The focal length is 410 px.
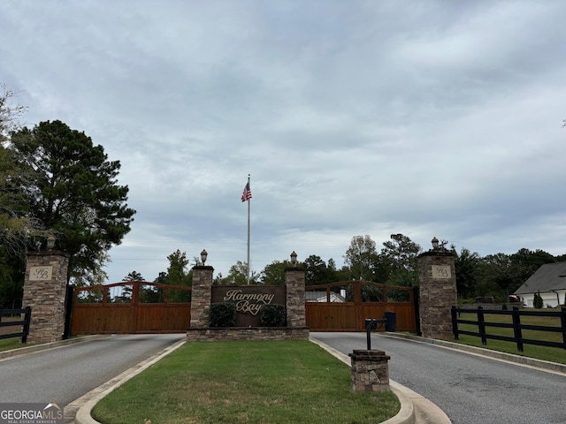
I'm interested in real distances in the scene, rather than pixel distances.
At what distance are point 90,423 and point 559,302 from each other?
5089 cm

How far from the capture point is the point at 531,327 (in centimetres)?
1052

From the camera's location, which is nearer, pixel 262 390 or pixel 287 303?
pixel 262 390

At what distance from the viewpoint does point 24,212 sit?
23.5 m

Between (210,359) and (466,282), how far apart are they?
3114 cm

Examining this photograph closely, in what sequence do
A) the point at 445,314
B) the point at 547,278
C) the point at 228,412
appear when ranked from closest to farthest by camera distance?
the point at 228,412 → the point at 445,314 → the point at 547,278

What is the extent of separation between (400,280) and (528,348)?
2228 cm

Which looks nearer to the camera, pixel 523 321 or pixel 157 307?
pixel 157 307

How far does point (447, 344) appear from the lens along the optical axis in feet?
44.4

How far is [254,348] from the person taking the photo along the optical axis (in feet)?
41.6

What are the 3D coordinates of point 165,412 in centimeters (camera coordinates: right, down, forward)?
(-144, 246, 502)

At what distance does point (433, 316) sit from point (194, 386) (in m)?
11.8

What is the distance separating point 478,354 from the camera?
11336mm

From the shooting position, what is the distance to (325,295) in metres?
45.6

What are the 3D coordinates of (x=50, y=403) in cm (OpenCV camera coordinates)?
(-346, 285, 608)

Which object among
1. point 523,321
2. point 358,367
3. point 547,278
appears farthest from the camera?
point 547,278

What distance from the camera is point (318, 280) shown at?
225ft

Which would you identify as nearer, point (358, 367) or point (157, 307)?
point (358, 367)

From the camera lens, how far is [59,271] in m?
16.3

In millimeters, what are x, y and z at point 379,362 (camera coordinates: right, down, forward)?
(1459, 2272, 6152)

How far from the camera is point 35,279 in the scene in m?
16.0

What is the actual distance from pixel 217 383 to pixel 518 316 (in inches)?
342

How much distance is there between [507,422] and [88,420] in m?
5.00
